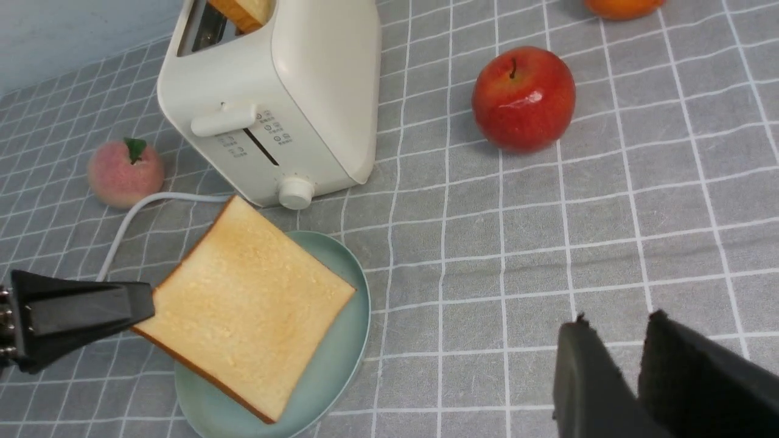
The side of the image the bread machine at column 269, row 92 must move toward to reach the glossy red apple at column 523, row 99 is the right.
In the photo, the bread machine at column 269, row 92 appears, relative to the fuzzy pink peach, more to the right.
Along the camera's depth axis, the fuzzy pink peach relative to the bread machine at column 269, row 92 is farther.
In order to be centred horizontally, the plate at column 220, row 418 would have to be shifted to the right.
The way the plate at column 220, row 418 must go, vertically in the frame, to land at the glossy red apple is up.
